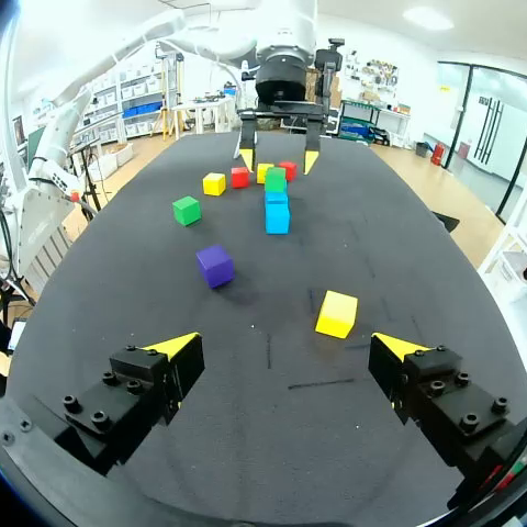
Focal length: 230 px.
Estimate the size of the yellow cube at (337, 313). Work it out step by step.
Real size: about 3.9 cm
Edges: (332, 335), (343, 294)
Size in pixels = sqrt((343 - 332)^2 + (335 - 294)^2) = 42 px
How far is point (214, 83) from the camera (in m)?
3.030
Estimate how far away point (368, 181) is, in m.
0.496
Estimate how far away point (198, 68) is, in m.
2.789
